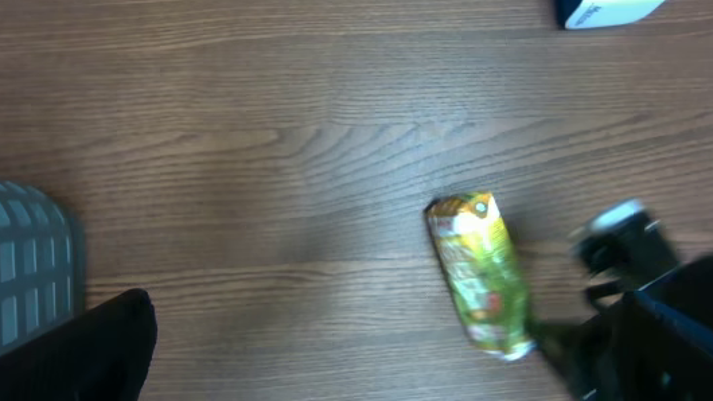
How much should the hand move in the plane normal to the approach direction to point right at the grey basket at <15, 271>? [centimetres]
left by 23 / down by 12
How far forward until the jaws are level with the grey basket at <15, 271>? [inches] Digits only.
6
